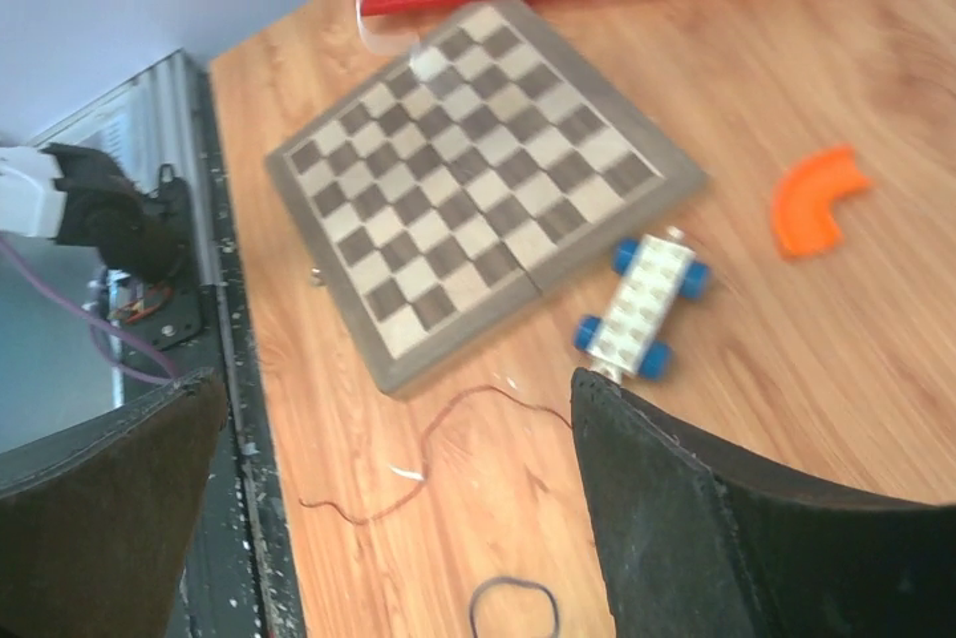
Would you be wrong to say the toy car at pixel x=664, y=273 is in neither the centre nor the left of the picture?

no

To reach the toy car from the image centre, should the gripper move towards or away from the image's right edge?

towards

